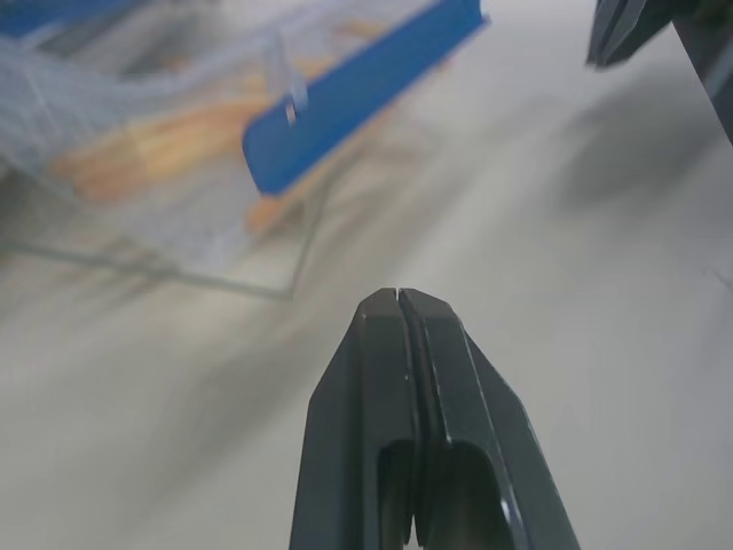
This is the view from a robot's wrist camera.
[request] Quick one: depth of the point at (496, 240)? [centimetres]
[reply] Looks like 21.2 centimetres.
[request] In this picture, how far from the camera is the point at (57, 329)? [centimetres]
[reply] About 17.9 centimetres.
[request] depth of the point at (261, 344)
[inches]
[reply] Its depth is about 6.8 inches.
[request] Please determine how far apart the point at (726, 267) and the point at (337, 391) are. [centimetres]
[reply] Looks like 21.1 centimetres.
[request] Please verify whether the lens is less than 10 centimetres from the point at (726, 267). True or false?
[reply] false
